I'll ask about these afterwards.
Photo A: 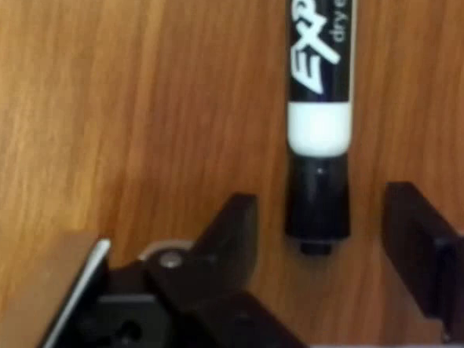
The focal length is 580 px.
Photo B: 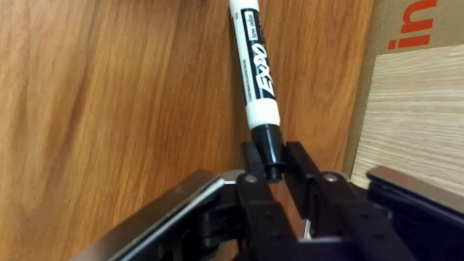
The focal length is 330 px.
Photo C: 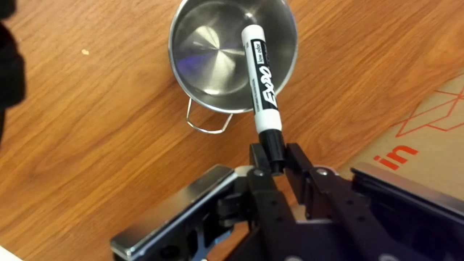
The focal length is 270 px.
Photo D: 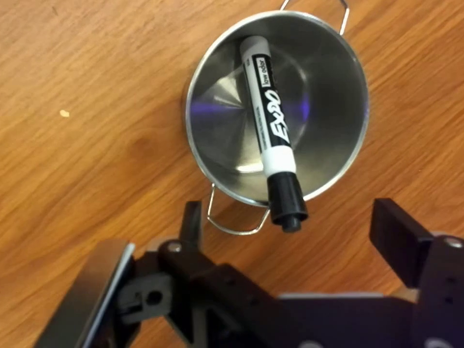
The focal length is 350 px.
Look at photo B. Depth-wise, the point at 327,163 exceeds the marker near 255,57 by 2.5 in.
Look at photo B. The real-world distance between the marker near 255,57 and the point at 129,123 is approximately 3.3 in.
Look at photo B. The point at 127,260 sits 3.4 in from the camera.
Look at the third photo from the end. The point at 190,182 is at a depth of 5.0 in.
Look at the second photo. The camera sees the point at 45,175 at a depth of 7.3 in.
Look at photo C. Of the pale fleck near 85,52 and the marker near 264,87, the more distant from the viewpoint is the pale fleck.
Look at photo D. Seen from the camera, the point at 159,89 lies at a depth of 8.7 in.
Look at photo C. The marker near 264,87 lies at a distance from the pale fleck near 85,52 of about 6.1 in.
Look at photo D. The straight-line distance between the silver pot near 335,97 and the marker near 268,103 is 1.6 in.
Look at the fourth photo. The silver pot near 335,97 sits 7.9 in from the camera.
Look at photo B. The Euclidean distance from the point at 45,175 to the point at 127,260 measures 5.0 in.
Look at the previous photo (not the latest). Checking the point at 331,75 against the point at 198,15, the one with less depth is the point at 198,15.
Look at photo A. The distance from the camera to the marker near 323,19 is 5.6 in.
